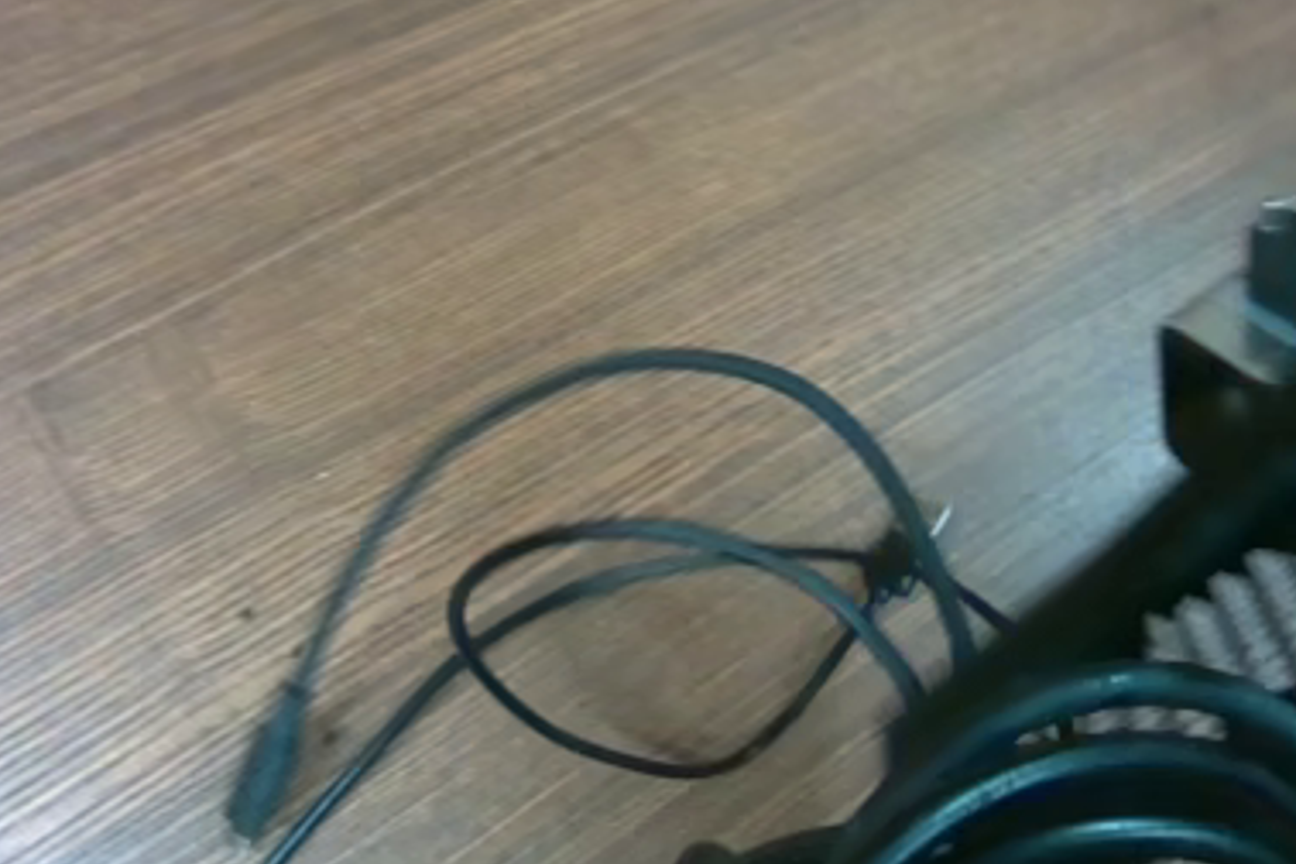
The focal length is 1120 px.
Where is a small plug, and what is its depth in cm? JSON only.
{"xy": [269, 762], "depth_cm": 25.3}
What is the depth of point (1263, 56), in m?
0.390
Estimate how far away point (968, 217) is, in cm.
34.0
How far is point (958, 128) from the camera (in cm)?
34.8
